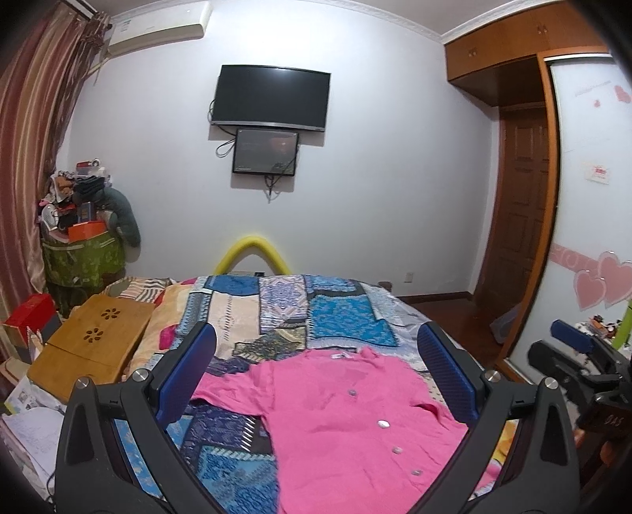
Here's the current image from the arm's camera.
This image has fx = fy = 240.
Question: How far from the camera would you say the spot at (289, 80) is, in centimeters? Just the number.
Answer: 126.4

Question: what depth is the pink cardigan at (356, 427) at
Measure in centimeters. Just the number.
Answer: 32.0

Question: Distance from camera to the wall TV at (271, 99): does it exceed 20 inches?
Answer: yes

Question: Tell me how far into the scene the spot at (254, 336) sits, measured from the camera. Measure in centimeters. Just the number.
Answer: 67.4

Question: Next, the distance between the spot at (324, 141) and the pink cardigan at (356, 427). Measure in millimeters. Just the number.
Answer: 1576

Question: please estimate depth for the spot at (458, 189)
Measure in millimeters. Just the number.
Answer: 1840

